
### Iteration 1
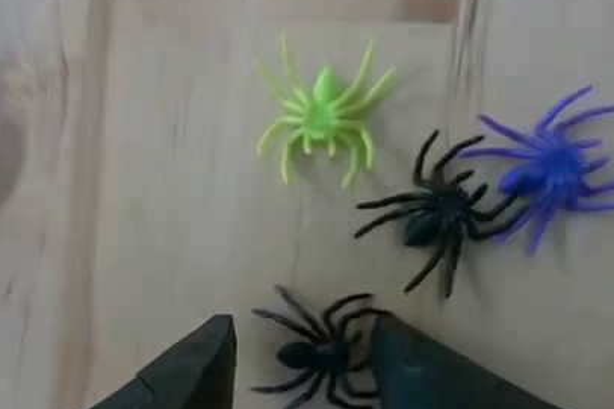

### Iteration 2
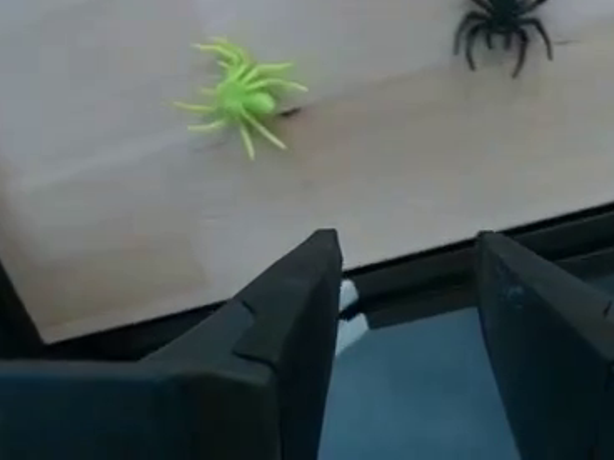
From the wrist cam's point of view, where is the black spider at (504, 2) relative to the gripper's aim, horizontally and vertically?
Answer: right by 2.7 centimeters, then up by 4.7 centimeters
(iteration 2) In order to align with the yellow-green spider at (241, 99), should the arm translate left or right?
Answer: left
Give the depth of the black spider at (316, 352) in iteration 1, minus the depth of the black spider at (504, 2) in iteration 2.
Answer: -3.1 centimeters
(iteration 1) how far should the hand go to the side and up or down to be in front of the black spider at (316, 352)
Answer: right by 0.1 centimeters, then down by 0.3 centimeters
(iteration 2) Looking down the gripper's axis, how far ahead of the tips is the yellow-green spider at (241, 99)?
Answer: roughly 5.5 centimeters
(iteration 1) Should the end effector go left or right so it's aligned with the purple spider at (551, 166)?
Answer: right
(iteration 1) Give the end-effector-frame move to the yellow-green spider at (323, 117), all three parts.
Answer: right by 0.3 centimeters, then up by 4.7 centimeters, then forward by 1.7 centimeters
